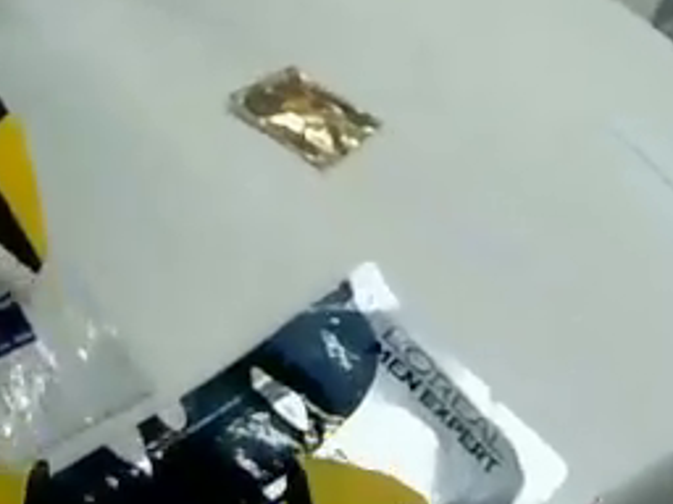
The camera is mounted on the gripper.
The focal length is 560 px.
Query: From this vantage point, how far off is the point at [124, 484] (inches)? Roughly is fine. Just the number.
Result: 6
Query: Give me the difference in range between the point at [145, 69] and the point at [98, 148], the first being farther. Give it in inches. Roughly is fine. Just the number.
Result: 2
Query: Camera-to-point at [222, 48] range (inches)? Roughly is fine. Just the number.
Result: 12
